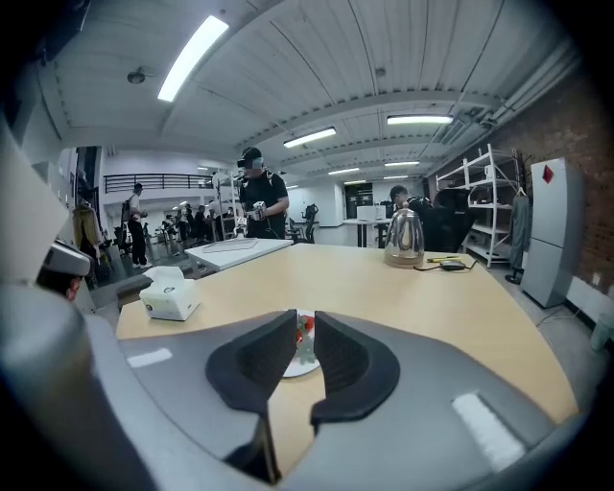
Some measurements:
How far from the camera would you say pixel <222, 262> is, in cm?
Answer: approx. 69.0 cm
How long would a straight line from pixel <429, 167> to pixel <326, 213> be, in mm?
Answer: approx. 3950 mm
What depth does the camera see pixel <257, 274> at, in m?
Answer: approx. 0.536 m
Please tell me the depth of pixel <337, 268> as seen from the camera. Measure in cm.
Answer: approx. 53.4 cm
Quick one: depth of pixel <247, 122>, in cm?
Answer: approx. 227.8 cm
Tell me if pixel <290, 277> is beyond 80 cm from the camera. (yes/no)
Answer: no
